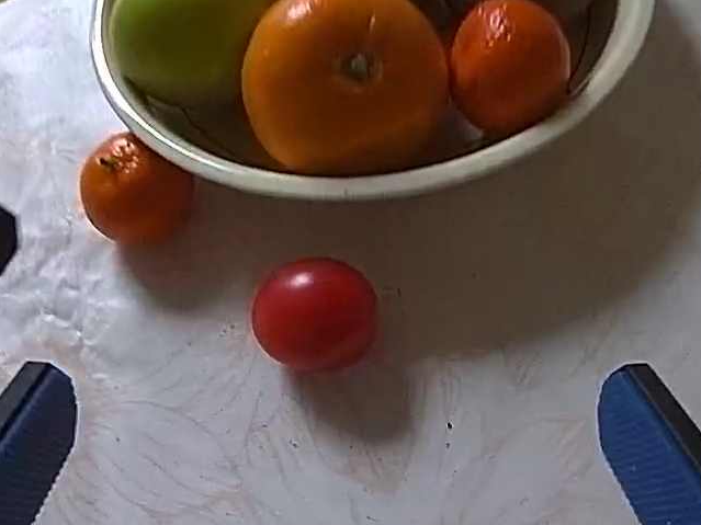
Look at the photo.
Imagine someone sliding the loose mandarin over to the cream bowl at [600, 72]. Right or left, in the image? right
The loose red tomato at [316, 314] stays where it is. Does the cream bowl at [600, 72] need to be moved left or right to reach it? left
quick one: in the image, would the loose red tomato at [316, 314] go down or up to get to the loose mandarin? up
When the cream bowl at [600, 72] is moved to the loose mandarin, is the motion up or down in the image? down
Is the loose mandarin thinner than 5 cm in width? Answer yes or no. yes
